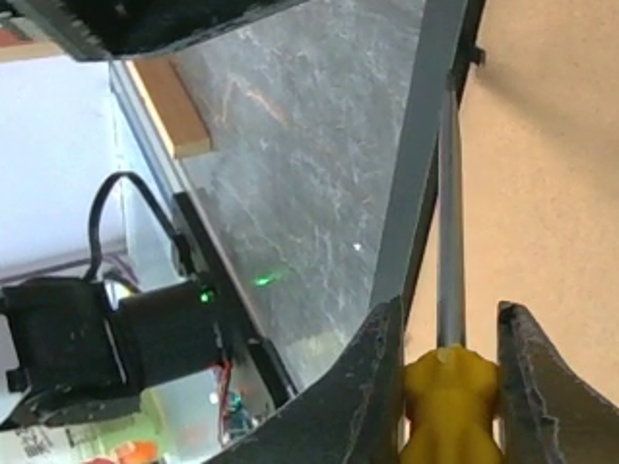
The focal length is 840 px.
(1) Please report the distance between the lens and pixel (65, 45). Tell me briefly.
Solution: It's 18.9 cm away.
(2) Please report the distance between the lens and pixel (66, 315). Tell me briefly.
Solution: It's 53.7 cm away.
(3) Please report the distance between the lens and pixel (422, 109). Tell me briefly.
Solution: It's 23.4 cm away.
